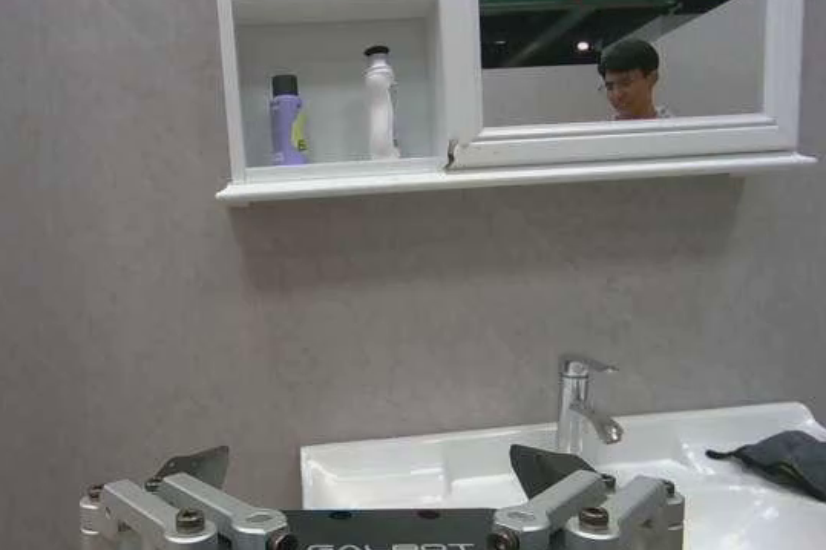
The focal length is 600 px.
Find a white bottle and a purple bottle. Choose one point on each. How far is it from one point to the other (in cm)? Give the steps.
White bottle: pixel (379, 77), depth ≈ 76.3 cm
Purple bottle: pixel (287, 104), depth ≈ 77.2 cm
Offset in the image plane ≈ 12.2 cm
Depth offset = 77.2 − 76.3 = 0.9 cm
Straight-line distance = √(offset in the image plane² + depth offset²) = √(12.2² + 0.9²) = 12.2 cm
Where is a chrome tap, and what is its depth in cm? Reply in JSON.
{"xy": [576, 414], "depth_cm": 83.9}
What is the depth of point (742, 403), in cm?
95.0
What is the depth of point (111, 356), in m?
0.873
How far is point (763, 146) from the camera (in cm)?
78.2
